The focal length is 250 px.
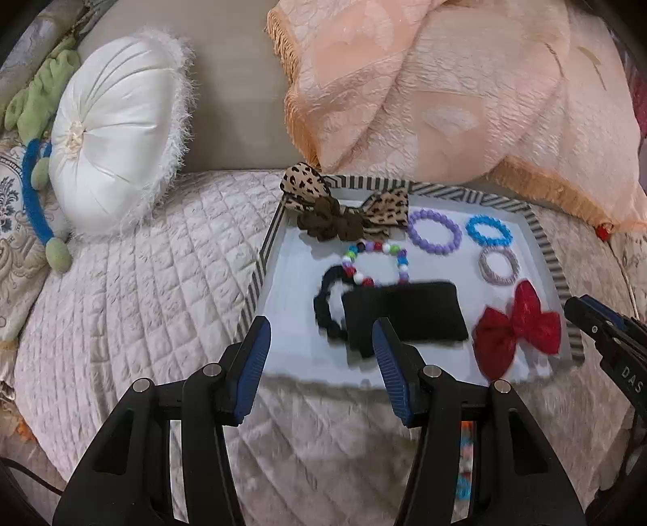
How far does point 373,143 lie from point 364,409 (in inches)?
12.58

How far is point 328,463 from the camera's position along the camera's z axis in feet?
0.469

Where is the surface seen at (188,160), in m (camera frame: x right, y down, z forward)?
(-0.260, -0.208, 0.413)

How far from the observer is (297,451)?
0.493 feet

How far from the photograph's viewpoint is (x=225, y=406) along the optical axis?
0.210 ft

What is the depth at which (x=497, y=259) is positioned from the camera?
239 millimetres

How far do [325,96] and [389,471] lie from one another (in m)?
0.379

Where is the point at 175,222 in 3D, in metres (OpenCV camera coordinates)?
(-0.210, -0.063, 0.317)

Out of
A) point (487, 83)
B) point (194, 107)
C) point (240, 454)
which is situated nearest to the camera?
point (240, 454)

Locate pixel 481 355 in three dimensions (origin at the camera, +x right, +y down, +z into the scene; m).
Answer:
(0.140, 0.078, 0.173)

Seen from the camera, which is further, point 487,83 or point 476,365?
point 487,83

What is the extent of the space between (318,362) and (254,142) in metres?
0.362

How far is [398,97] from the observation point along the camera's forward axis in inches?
10.34

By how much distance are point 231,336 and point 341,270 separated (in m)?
0.119

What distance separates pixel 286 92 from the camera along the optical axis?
12.00 inches

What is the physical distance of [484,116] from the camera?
22.5 cm

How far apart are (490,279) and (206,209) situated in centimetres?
37.6

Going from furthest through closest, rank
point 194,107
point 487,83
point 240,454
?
1. point 194,107
2. point 487,83
3. point 240,454

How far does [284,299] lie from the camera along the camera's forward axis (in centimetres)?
22.7

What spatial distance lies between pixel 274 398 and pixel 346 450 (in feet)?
0.232

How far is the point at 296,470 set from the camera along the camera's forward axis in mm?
140

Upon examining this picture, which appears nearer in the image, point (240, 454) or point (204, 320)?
point (240, 454)

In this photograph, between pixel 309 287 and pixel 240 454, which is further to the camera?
pixel 309 287
